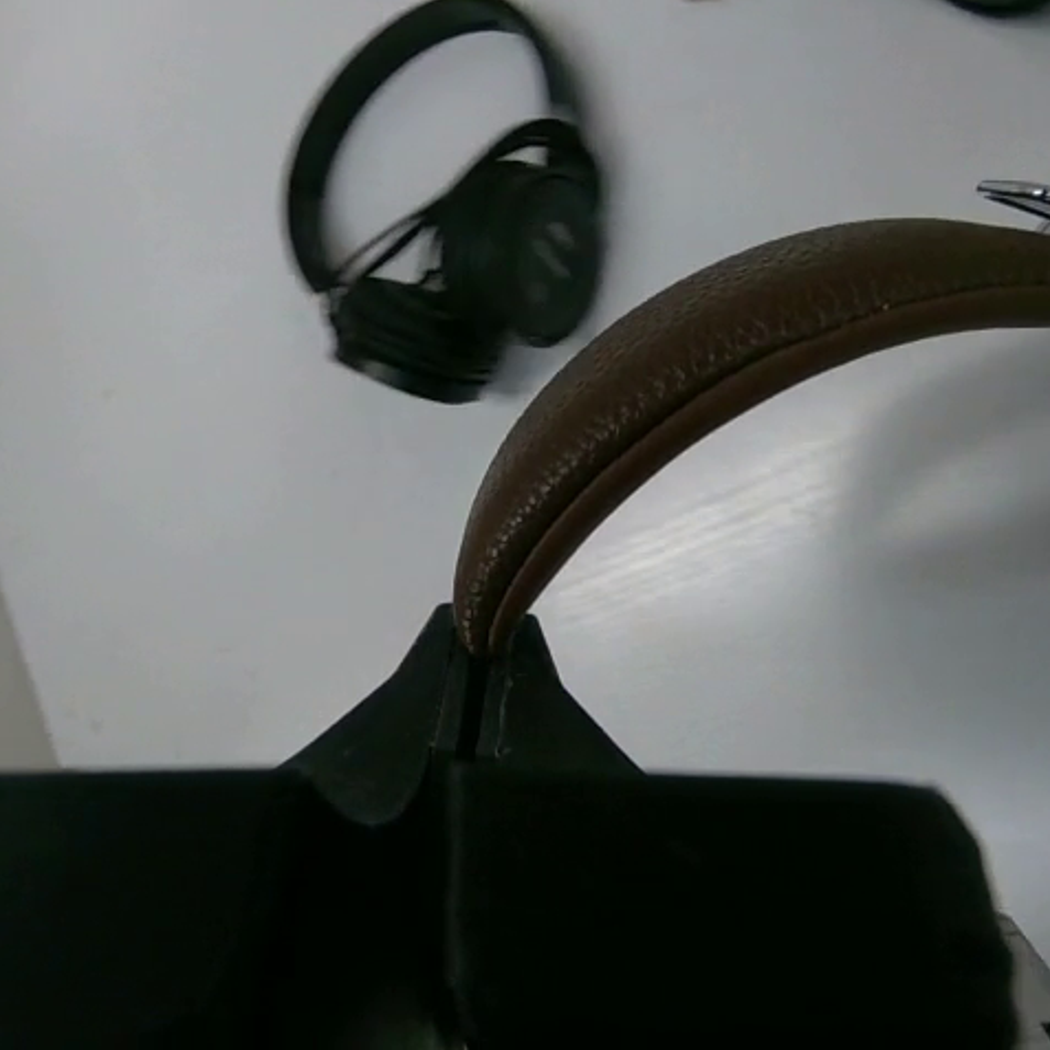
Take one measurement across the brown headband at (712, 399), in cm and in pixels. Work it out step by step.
True size ≈ 8.3 cm
Edge pixels: (465, 529), (1035, 231)
Size in pixels = √((1035 − 465)² + (529 − 231)²) = 643 px
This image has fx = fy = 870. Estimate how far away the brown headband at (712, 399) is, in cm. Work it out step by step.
Distance = focal length × true size ÷ size in pixels = 870 × 8.3 ÷ 643 = 11.2 cm
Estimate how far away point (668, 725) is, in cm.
35.6
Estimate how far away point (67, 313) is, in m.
0.516
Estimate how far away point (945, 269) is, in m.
0.104
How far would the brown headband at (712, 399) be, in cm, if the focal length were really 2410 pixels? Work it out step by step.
Distance = focal length × true size ÷ size in pixels = 2410 × 8.3 ÷ 643 = 31.1 cm
